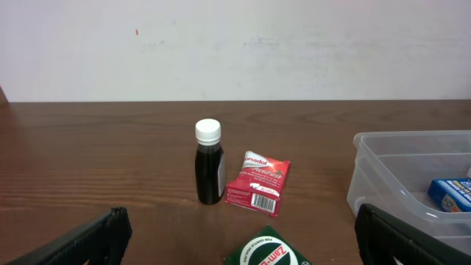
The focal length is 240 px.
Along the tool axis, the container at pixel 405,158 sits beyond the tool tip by 20.0 cm.
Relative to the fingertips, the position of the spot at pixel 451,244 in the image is lower.
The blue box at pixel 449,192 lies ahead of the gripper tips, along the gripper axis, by 16.9 cm.
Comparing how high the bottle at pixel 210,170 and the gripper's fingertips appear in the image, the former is higher.
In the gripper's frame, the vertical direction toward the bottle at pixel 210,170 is down.
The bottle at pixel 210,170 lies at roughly 29.1 cm from the camera.
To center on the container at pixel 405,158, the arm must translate right.
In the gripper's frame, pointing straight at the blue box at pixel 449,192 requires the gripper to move down.
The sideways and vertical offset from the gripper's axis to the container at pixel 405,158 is 22.5 cm right and 9.8 cm down.
